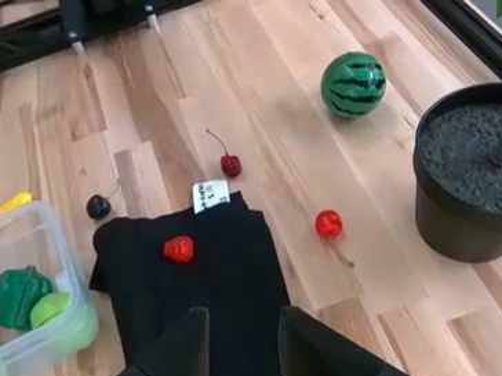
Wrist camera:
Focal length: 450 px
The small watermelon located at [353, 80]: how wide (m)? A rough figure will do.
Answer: 0.06 metres.
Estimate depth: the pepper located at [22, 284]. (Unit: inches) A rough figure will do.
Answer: 15 inches.
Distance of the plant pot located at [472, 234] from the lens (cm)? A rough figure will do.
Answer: 32 centimetres.
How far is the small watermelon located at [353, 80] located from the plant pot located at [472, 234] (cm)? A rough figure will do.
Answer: 19 centimetres.
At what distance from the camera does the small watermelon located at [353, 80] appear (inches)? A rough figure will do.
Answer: 17 inches.
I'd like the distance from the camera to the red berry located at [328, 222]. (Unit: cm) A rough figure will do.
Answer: 39 centimetres.
